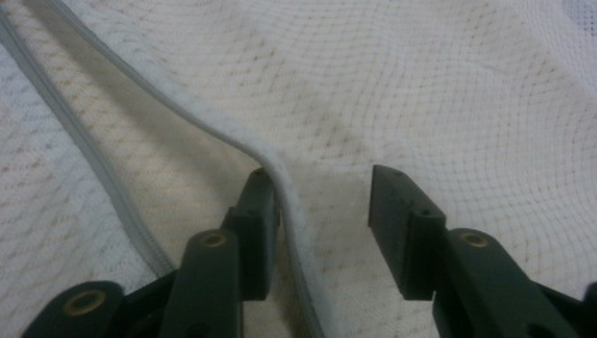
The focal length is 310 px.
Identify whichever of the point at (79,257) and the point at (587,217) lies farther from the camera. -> point at (587,217)
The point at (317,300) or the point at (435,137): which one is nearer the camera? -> point at (317,300)
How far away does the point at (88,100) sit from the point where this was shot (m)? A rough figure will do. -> 0.09
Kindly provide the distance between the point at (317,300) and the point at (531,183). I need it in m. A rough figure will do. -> 0.14
